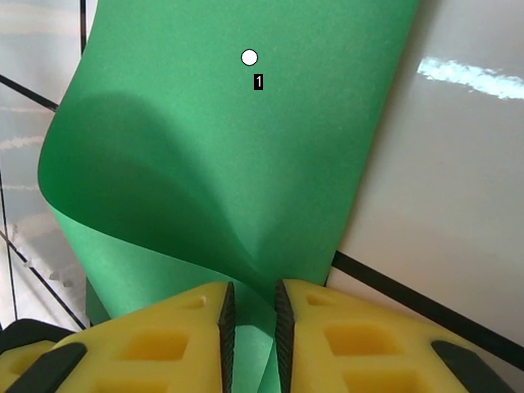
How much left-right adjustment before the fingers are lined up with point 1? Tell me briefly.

Something like 0.2 centimeters to the left.

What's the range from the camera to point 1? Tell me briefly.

Depth: 8.1 centimeters.

